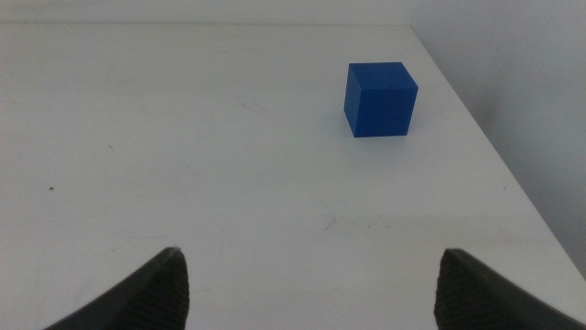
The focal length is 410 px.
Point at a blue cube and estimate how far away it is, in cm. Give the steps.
Position in the image: (380, 98)
Endpoints: (381, 62), (381, 136)
Size in the image = 136 - 62 = 74 px
Actual size ≈ 6.8 cm
Depth = focal length × actual size / size in the image = 410 × 6.8 / 74 = 37.7 cm
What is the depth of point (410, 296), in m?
0.254
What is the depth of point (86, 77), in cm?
46.5
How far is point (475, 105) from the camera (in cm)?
66.8
